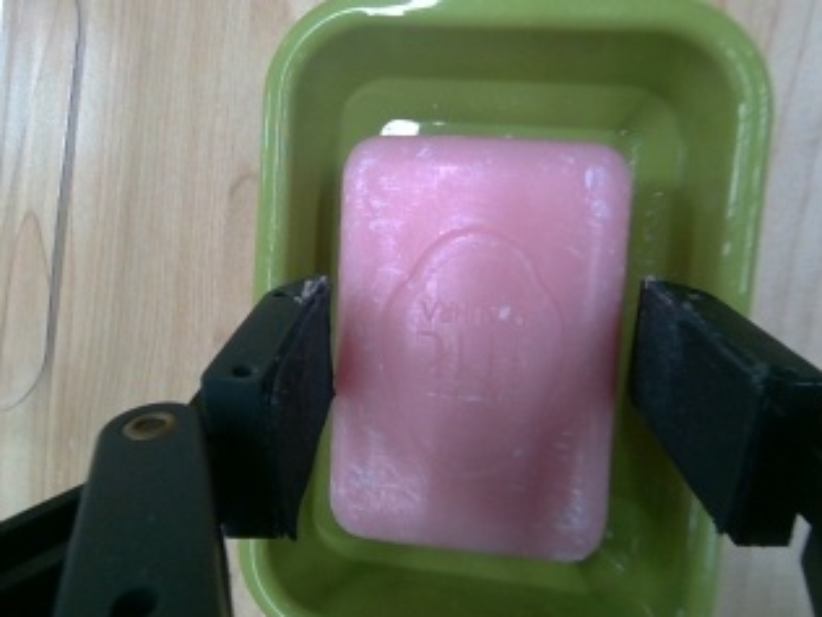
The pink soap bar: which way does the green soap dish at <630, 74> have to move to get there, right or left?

Left

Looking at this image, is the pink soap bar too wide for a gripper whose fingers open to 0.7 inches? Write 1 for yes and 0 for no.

1

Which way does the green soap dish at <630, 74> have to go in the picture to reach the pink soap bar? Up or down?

Down

